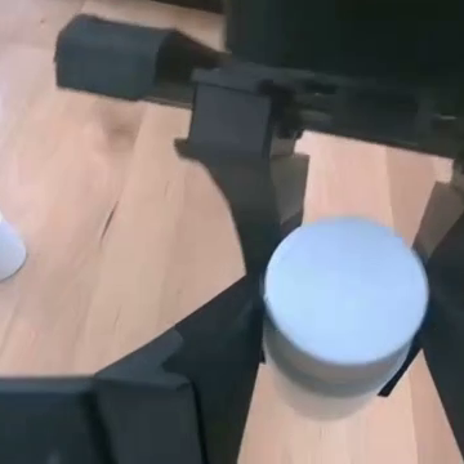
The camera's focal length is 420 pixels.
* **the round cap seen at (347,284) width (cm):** 3.6
